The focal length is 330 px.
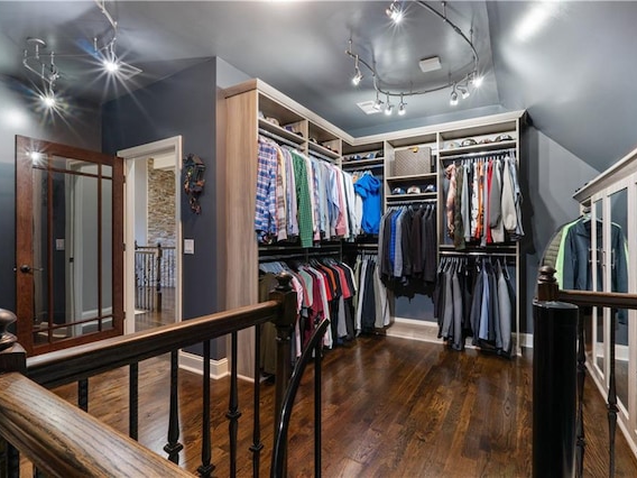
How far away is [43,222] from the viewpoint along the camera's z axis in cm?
313

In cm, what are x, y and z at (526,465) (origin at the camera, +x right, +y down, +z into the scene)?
(105, 114, 167)

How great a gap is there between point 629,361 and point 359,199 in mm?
2581

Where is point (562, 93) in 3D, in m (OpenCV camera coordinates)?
(1.85, -1.10, 2.50)

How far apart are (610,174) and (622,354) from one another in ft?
3.47

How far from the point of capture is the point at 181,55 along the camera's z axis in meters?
2.80

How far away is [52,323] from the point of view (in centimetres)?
313

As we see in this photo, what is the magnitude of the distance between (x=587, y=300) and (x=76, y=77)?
4.22 metres

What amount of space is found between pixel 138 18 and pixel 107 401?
2732 mm

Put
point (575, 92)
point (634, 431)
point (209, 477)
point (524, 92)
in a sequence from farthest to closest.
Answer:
point (524, 92) > point (575, 92) > point (634, 431) > point (209, 477)

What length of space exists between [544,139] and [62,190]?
4.89 meters

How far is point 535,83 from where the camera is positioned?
104 inches

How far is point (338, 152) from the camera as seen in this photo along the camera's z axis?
385cm

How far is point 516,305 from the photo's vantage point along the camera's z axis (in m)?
3.16

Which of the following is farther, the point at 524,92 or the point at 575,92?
the point at 524,92

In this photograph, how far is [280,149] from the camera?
8.91 ft

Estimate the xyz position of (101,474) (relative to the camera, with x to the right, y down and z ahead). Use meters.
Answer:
(-0.22, 0.23, 0.33)

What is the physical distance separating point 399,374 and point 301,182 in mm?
1828

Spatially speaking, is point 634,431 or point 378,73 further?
point 378,73

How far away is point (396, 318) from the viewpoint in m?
4.03

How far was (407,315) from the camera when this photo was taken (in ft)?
13.0

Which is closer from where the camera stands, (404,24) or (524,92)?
(404,24)

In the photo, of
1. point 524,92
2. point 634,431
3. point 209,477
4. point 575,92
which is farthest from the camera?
point 524,92
